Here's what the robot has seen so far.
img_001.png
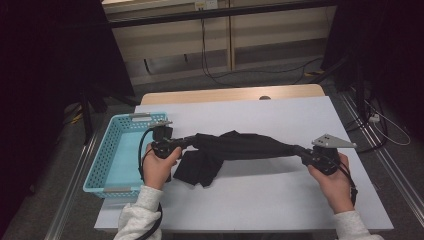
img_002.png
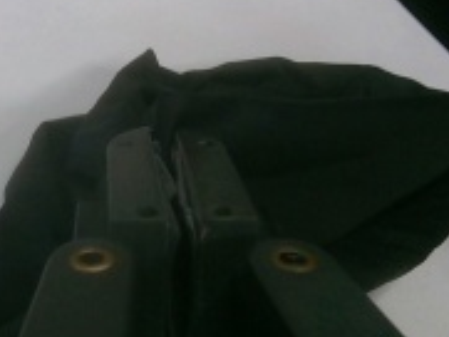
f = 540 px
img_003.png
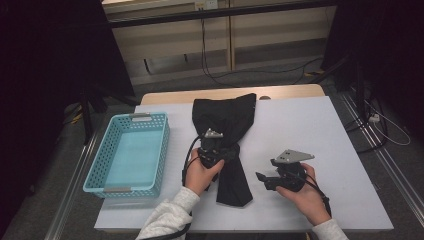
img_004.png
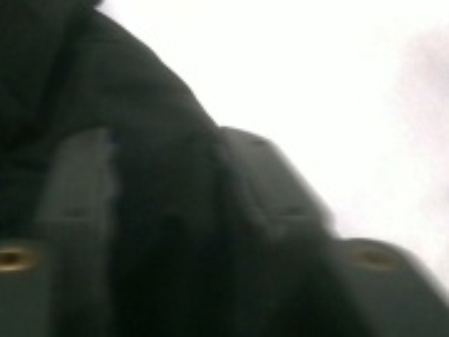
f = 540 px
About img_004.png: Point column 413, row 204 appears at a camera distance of 7.3 inches.
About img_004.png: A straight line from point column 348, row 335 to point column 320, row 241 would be 0.6 inches long.
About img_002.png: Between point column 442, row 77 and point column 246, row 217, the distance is 19.2 inches.
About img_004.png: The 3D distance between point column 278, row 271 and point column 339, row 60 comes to 5.5 inches.
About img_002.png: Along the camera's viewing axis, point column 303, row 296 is 2.7 inches out.
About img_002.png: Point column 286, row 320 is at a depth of 2.5 inches.
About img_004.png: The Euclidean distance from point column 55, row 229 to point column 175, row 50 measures 4.2 inches.
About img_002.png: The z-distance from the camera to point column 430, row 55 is 21.2 inches.
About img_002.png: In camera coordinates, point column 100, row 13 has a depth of 12.2 inches.
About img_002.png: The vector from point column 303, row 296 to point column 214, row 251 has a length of 0.6 inches.
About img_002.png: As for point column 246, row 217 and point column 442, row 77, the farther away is point column 442, row 77.
